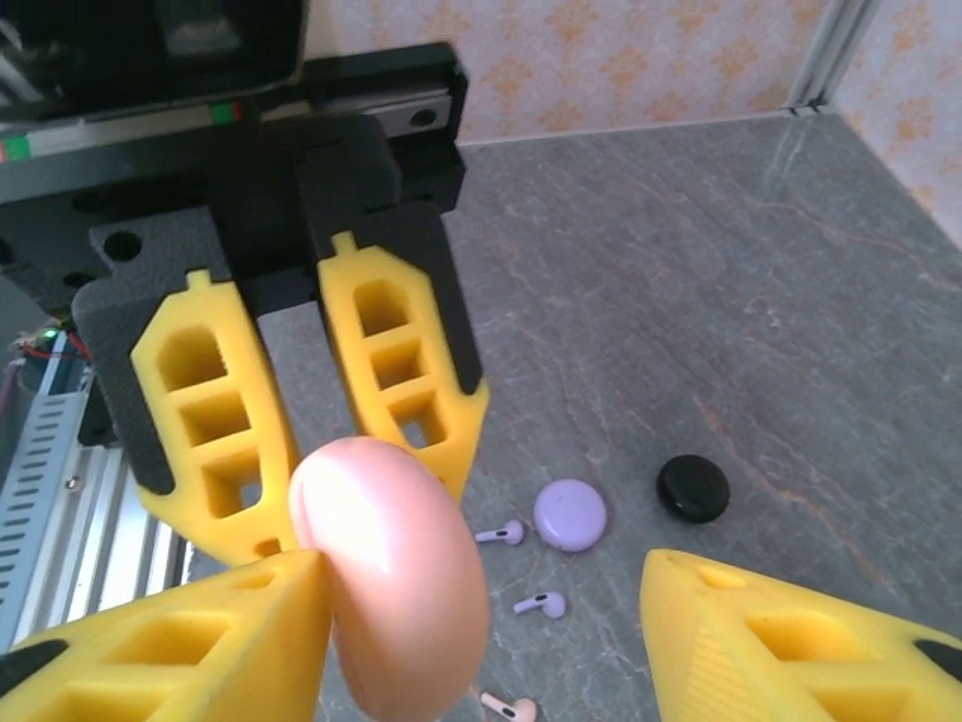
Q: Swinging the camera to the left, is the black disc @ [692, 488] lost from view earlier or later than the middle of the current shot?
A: earlier
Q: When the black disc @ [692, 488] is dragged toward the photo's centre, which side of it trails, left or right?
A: right
